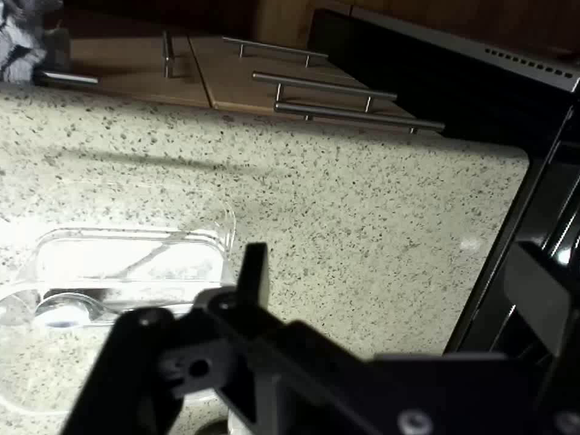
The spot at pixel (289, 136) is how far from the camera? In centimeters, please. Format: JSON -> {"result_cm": 37.5}
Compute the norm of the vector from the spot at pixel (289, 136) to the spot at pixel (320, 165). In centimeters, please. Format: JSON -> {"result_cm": 4.1}
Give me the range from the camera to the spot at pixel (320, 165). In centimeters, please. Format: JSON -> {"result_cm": 39.6}
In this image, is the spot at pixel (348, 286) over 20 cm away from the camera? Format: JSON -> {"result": true}
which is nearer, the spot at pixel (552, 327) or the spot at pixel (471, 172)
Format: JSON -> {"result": "spot at pixel (552, 327)"}
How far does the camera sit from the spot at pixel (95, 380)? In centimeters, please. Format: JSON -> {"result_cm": 9.0}
